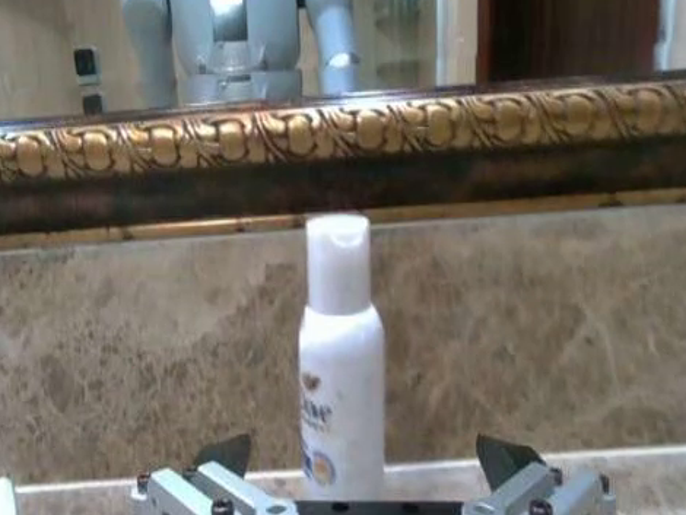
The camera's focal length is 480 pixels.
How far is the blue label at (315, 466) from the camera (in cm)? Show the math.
True span ≈ 1.6 cm
Opposite edges: (303, 460), (336, 476)
Apparent span = √((336 - 303)² + (476 - 460)²) = 37 px
Depth = focal length · true span / apparent span = 480 · 1.6 / 37 = 20.8 cm
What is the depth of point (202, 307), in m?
0.300
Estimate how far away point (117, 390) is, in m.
0.309
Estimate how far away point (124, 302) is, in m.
0.301
